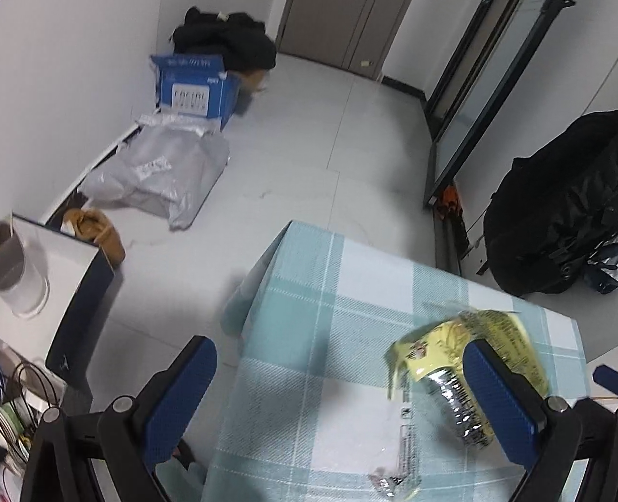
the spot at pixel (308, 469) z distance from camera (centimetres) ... 16.2
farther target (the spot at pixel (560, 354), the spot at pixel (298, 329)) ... spot at pixel (560, 354)
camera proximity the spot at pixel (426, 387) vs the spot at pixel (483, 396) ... spot at pixel (483, 396)
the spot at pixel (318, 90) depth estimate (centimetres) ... 158.9
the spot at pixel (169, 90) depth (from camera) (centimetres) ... 91.8
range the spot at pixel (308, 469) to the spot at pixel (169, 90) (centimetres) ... 119.1
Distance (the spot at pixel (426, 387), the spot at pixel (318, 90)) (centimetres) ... 174.5
